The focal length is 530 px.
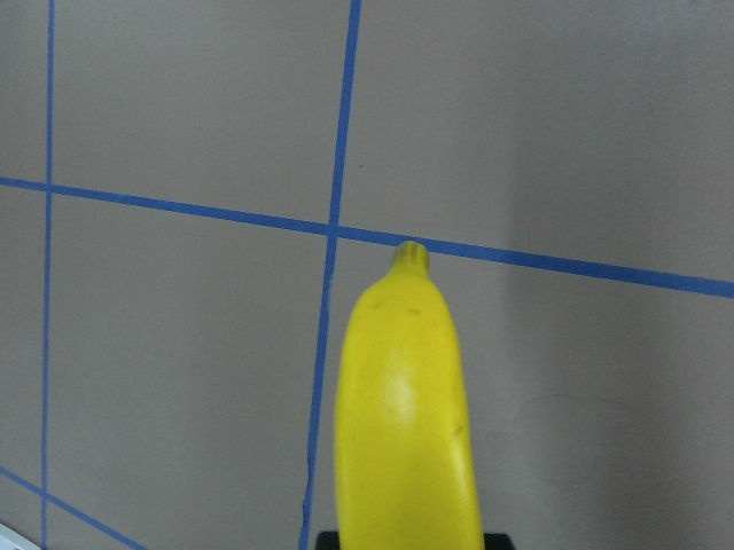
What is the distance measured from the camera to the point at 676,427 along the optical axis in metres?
0.350

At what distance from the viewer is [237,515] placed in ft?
1.758

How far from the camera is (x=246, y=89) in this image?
0.485 meters

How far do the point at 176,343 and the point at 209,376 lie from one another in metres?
0.054

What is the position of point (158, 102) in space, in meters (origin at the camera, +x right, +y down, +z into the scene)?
(-0.211, -0.173, 0.536)

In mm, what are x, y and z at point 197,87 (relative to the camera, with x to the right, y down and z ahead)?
(-164, -180, 511)

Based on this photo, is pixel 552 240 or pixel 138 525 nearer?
pixel 552 240

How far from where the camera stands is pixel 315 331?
0.474 metres

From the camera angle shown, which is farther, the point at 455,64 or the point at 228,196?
the point at 228,196

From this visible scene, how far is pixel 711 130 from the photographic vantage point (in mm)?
327

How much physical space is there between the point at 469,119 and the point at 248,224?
22.5 centimetres

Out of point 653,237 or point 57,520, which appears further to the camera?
point 57,520

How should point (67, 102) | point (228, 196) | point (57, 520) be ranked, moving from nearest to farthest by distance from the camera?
point (228, 196)
point (67, 102)
point (57, 520)

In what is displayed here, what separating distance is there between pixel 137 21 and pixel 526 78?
404 mm

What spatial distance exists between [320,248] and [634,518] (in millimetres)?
313

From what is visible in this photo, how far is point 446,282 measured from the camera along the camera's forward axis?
0.414 metres

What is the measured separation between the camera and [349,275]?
453 millimetres

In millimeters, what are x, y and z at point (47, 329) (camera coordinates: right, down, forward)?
(-396, 70, 654)

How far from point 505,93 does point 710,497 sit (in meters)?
0.307

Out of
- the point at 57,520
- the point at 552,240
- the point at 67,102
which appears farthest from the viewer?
the point at 57,520

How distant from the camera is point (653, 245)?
347 mm

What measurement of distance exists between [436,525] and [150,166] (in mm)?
517

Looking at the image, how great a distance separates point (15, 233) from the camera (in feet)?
2.189
